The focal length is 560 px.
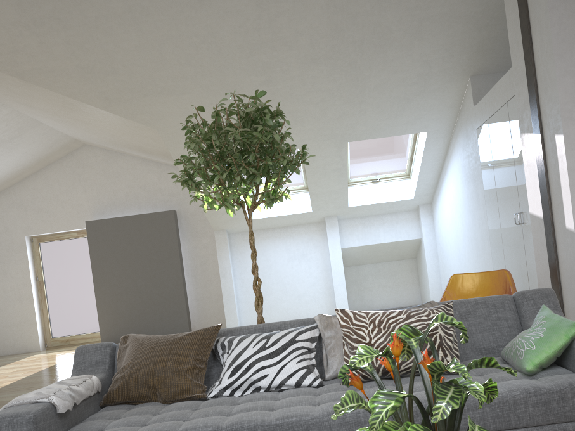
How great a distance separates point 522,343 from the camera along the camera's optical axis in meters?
2.33

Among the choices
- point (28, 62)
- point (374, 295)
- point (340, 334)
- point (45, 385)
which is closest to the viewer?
point (340, 334)

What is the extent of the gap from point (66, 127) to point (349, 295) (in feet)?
17.8

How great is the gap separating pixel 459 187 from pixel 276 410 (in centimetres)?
579

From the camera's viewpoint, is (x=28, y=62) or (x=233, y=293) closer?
(x=28, y=62)

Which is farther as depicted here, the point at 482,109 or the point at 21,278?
the point at 21,278

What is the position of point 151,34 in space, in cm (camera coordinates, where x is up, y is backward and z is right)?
(168, -556, -127)

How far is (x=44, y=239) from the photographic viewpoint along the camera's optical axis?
1087 centimetres

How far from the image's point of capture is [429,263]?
30.0 feet

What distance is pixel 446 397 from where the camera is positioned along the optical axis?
1.08 m

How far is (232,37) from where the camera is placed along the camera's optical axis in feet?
18.6

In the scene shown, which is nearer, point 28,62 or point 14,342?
point 28,62

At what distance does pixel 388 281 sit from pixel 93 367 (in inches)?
308

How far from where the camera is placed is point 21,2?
202 inches

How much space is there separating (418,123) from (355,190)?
2.13 m

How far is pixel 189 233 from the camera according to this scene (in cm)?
1049

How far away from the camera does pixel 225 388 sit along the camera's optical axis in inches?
99.1

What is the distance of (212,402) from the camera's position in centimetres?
245

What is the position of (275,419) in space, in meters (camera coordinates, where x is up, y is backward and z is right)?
(-0.76, -2.05, -0.05)

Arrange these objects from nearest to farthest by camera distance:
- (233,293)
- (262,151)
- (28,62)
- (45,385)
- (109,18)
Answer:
1. (262,151)
2. (109,18)
3. (28,62)
4. (45,385)
5. (233,293)

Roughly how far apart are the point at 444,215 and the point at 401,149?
1.17 metres

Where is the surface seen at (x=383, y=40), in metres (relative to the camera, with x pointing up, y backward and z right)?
(1.76, -5.85, 0.97)

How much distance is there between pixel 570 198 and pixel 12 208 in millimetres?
9896
